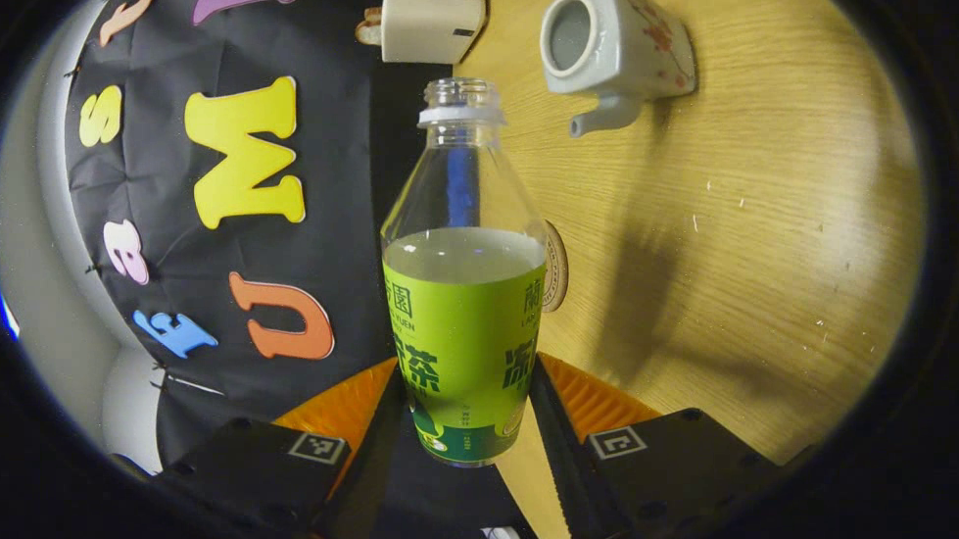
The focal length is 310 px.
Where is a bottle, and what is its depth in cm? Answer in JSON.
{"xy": [465, 226], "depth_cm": 9.1}
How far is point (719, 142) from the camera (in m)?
0.099
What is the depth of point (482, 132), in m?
0.097
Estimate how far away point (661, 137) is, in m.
0.136
